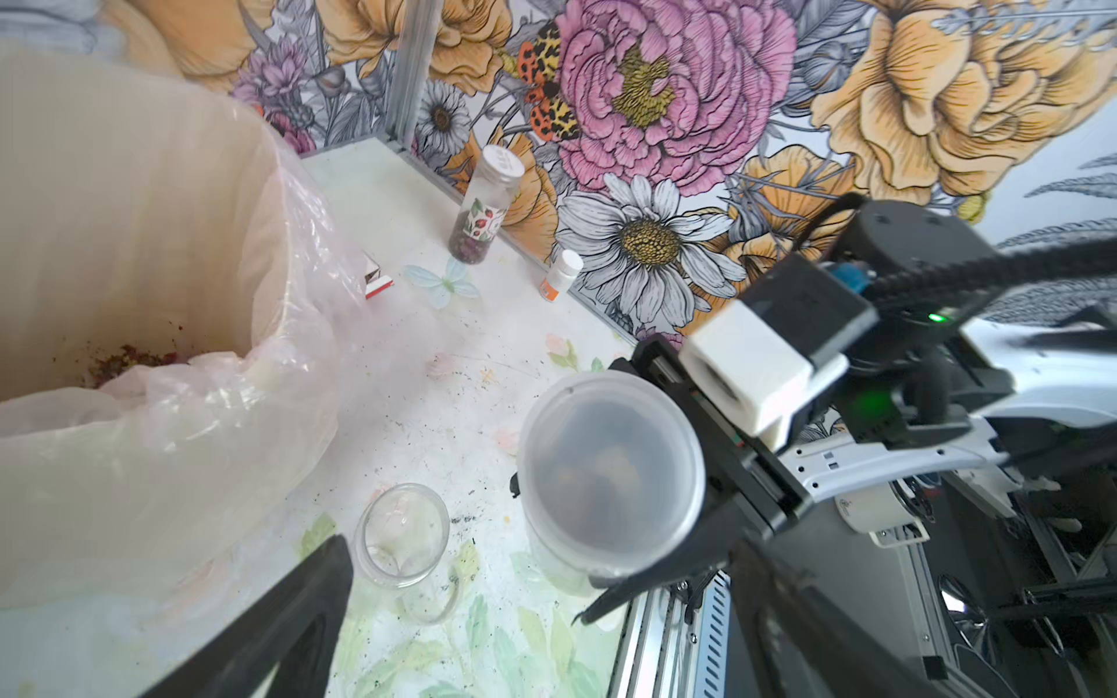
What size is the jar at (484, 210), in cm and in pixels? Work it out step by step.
Actual span ≈ 17.5 cm
Opposite edges: (465, 262), (508, 149)
Span in the image = √((508 - 465)² + (262 - 149)²) = 121 px
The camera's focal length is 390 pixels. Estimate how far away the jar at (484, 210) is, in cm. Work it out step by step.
Depth = focal length · actual span / span in the image = 390 · 17.5 / 121 = 56.4 cm
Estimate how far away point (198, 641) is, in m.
0.291
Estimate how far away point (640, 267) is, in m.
0.734
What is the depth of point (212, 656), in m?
0.062
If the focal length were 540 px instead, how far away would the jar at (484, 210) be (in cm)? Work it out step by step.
Depth = focal length · actual span / span in the image = 540 · 17.5 / 121 = 78.1 cm
